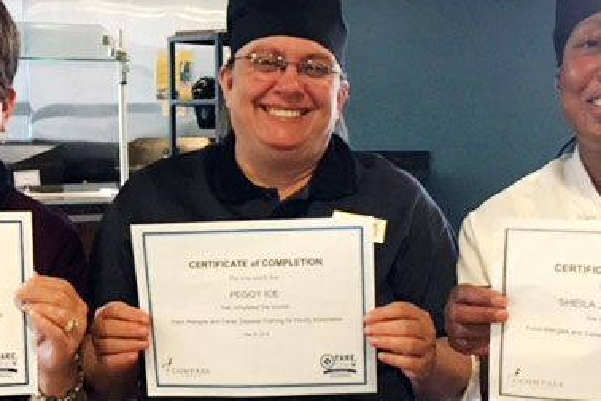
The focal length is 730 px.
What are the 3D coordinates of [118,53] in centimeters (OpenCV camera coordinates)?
(-74, -60, 292)

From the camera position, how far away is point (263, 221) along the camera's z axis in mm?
1220

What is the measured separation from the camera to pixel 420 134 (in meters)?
5.15

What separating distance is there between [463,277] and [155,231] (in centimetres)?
63

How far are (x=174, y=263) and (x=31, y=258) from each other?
0.77 feet

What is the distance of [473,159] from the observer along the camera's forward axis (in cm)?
510

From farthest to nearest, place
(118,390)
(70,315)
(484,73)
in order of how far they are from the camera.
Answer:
(484,73) → (118,390) → (70,315)

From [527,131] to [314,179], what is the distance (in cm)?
379

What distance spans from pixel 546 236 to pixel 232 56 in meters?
0.75

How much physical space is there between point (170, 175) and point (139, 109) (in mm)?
3844

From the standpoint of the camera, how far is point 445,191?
5.16m

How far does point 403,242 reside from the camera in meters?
1.51

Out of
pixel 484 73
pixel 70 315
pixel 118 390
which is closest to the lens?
pixel 70 315

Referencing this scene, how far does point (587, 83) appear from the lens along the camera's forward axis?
138cm

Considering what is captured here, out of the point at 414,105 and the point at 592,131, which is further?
the point at 414,105

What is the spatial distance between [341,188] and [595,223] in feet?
1.75

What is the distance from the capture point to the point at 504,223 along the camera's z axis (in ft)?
3.88

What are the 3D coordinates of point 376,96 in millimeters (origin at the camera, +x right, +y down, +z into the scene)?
(532, -738, 5167)

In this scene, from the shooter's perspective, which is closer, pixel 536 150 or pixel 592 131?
pixel 592 131

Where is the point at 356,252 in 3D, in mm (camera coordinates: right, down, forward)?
(95, 87, 1251)

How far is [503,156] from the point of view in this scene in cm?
506

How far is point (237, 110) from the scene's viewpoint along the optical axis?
59.9 inches
